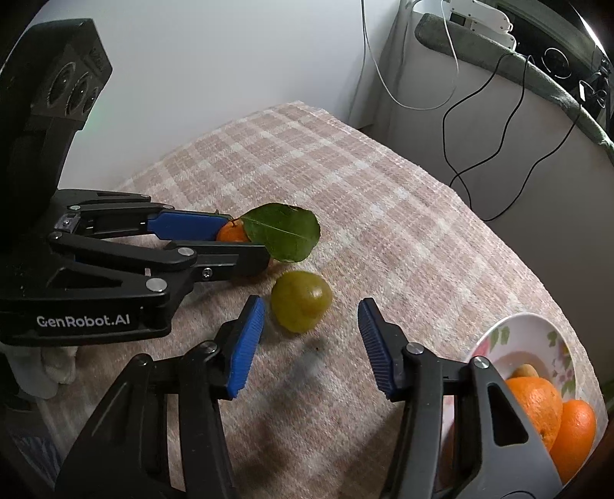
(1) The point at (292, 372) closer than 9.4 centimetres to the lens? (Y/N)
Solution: N
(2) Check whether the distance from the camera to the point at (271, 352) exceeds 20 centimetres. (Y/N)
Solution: N
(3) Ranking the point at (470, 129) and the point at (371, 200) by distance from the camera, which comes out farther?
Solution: The point at (470, 129)
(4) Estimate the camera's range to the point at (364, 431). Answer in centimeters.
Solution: Approximately 10 centimetres
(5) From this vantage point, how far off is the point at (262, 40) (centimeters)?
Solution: Approximately 21 centimetres
